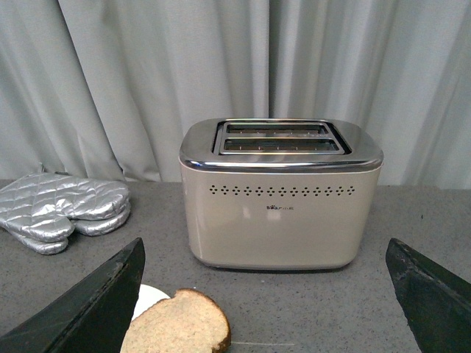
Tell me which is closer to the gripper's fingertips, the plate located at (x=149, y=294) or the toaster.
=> toaster
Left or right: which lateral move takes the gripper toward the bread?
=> left
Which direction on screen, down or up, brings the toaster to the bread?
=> down
